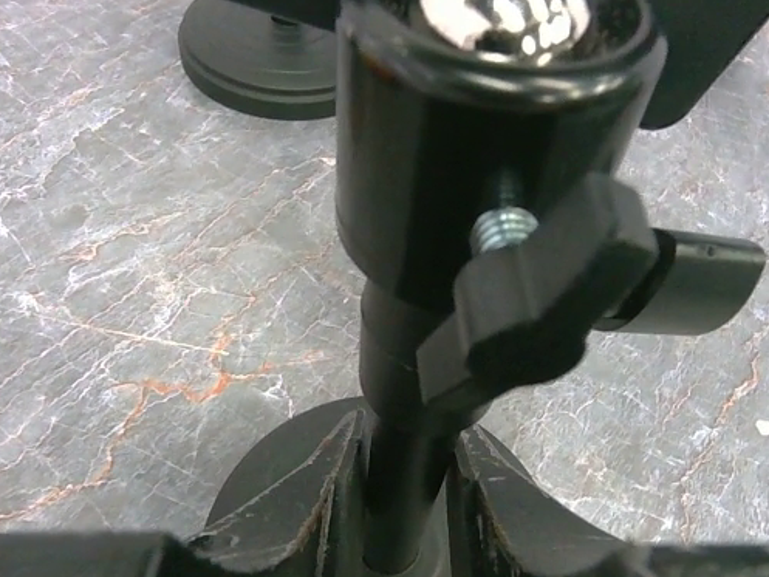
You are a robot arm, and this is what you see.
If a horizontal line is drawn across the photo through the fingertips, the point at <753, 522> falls below it.
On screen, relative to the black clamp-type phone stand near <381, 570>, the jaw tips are higher.
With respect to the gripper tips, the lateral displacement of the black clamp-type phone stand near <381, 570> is 0.8cm to the left.
